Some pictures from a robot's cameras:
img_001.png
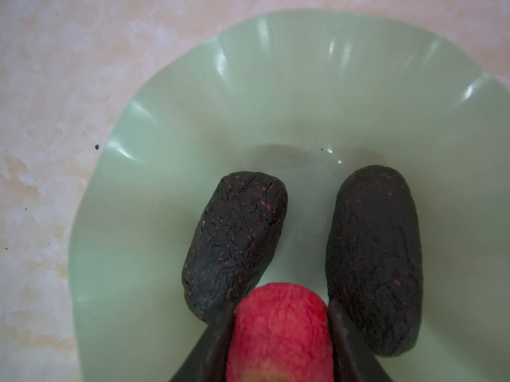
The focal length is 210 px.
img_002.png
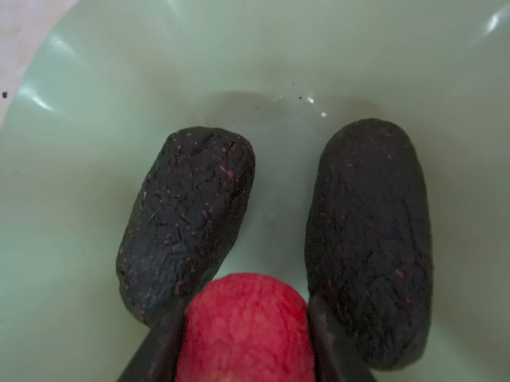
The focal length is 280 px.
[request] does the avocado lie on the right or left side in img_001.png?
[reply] right
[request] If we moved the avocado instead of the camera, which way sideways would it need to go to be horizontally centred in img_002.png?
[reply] left
